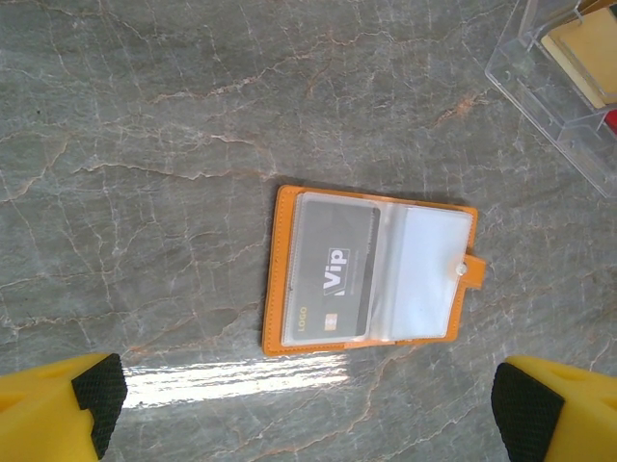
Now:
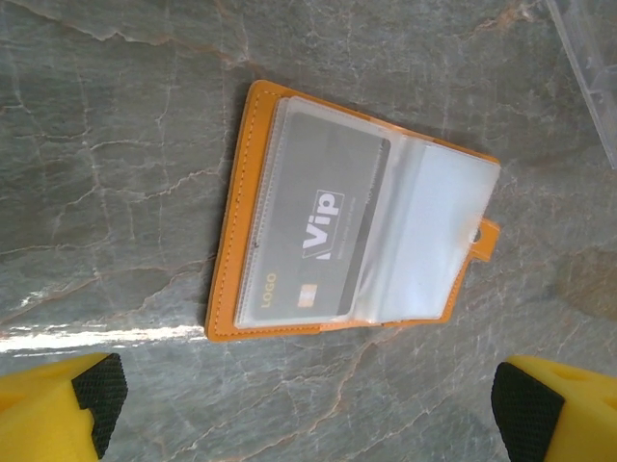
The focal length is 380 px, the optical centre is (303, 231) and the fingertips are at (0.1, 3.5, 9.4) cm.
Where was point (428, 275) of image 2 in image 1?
[427, 303]
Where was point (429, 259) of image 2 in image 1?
[425, 290]
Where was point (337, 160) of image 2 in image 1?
[341, 227]
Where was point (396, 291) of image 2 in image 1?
[402, 316]
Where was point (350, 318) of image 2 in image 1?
[367, 337]
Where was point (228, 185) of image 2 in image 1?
[270, 251]
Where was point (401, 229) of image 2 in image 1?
[398, 269]
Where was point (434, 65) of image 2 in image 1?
[409, 150]
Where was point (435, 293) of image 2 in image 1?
[436, 316]
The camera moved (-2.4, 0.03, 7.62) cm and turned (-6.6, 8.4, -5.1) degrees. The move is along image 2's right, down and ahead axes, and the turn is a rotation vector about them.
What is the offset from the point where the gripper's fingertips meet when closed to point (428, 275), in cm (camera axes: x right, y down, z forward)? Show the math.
Match in image 1: (427, 303)
Lens distortion: small
With the camera's turn undone = (427, 303) rotated by (6.6, -8.4, 5.1) degrees = (362, 264)
Shift in x = 362 − 428 = -66 px
Pixels from centre = 362 − 303 = 59 px
Depth = (focal length × move right − pixels from centre × move ahead) / shift = (380 × (-2.4) − 59 × 7.62) / (-66) = (-912 − 449.58) / (-66) = -1361.58 / (-66) = 20.6 cm
Right of the camera = (x − centre x) × depth / focal length = (428 − 303) × 20.6 / 380 = 6.8 cm
Down from the camera = (y − centre y) × depth / focal length = (275 − 231) × 20.6 / 380 = 2.4 cm
Offset = (right, down, depth) − fingertips = (6.8, 2.4, 20.6) − (0.1, 3.5, 9.4) = (6.7, -1.1, 11.2) cm
Between the fingers? no
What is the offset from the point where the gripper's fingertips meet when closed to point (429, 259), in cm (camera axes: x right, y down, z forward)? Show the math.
Match in image 1: (425, 290)
Lens distortion: small
With the camera's turn undone = (425, 290) rotated by (6.6, -8.4, 5.1) degrees = (361, 252)
Shift in x = 361 − 429 = -68 px
Pixels from centre = 361 − 303 = 58 px
Depth = (focal length × move right − pixels from centre × move ahead) / shift = (380 × (-2.4) − 58 × 7.62) / (-68) = (-912 − 441.96) / (-68) = -1353.96 / (-68) = 19.9 cm
Right of the camera = (x − centre x) × depth / focal length = (429 − 303) × 19.9 / 380 = 6.6 cm
Down from the camera = (y − centre y) × depth / focal length = (259 − 231) × 19.9 / 380 = 1.5 cm
Offset = (right, down, depth) − fingertips = (6.6, 1.5, 19.9) − (0.1, 3.5, 9.4) = (6.5, -2.0, 10.5) cm
Between the fingers? no
